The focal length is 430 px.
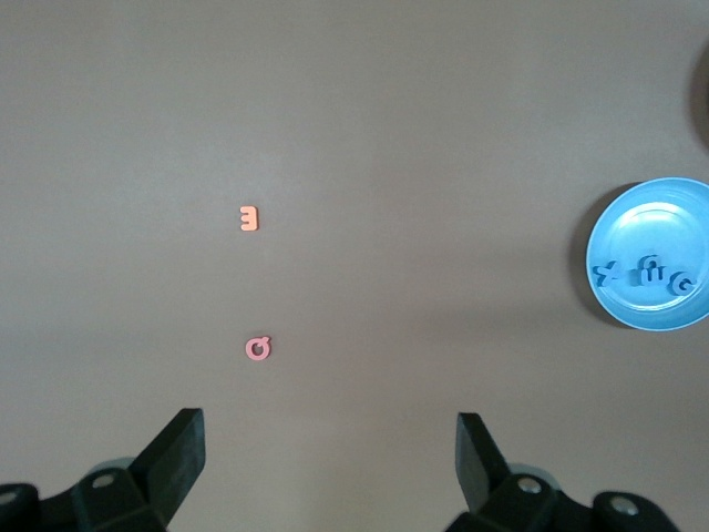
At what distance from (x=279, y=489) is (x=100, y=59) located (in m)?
0.648

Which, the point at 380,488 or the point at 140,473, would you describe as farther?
the point at 380,488

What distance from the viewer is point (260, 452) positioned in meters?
0.627

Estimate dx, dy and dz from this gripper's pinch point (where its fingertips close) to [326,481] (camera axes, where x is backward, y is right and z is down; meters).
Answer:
(-0.465, -0.036, 0.248)

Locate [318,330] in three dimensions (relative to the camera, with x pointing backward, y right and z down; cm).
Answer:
(-60.0, -5.5, 8.4)

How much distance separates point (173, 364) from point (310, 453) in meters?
0.237

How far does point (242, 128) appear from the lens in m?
0.567

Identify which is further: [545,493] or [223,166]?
[223,166]

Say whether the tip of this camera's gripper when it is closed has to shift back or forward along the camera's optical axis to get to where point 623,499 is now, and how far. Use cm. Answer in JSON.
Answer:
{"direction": "back", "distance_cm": 6.8}

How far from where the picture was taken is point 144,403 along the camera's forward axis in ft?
2.046

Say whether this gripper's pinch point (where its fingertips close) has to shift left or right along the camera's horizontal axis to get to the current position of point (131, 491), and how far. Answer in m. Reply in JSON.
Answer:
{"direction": "left", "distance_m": 0.043}

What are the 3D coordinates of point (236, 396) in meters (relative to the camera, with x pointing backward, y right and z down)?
(-0.617, -0.175, 0.181)

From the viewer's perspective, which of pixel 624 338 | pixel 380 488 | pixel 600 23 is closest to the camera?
pixel 600 23

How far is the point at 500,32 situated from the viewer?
0.541 meters

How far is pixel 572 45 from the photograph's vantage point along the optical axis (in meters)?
0.540

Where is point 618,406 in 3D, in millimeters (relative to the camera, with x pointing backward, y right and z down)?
(-599, 367, 190)

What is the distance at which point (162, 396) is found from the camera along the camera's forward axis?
0.621 metres

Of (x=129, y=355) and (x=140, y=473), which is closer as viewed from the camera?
(x=140, y=473)

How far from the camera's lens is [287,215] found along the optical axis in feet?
1.905

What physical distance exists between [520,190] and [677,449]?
1.422 feet

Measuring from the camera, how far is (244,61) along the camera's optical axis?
55.6 cm

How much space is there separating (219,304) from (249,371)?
10.5cm

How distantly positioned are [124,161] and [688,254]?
0.765 m

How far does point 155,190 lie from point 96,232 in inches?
4.11

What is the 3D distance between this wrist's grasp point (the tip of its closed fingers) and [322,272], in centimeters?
43.0

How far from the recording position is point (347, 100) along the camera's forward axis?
55.8 centimetres

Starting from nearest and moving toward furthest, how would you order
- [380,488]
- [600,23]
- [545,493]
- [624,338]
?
[545,493] → [600,23] → [624,338] → [380,488]
